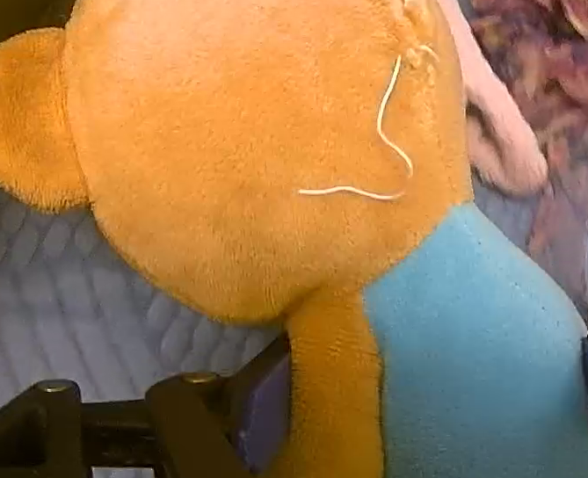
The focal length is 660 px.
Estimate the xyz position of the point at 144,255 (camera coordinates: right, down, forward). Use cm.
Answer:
(-3.1, 0.3, 13.4)

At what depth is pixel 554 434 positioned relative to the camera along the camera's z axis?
0.12 m

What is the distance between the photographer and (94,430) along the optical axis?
0.10 meters

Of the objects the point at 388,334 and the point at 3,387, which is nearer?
the point at 388,334

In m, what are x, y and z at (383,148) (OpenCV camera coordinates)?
(0.017, -0.017, 0.124)

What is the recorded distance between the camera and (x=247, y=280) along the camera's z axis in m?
0.13

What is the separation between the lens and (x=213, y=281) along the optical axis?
133mm

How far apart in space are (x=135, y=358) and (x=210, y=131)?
9.8cm

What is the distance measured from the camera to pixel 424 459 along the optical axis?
0.402 ft

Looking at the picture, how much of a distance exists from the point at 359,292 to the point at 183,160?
0.04m

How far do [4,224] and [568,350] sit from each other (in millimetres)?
164

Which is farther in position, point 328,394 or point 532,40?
point 532,40

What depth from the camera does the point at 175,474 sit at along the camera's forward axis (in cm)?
8.1

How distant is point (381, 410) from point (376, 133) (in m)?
0.05

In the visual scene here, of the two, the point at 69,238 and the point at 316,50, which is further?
the point at 69,238

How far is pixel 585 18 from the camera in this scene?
9.81 inches

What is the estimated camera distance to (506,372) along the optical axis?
0.401ft

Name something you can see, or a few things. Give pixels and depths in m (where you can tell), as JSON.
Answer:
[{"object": "small pink plush", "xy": [491, 116]}, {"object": "orange plush bear", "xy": [272, 116], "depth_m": 0.125}]
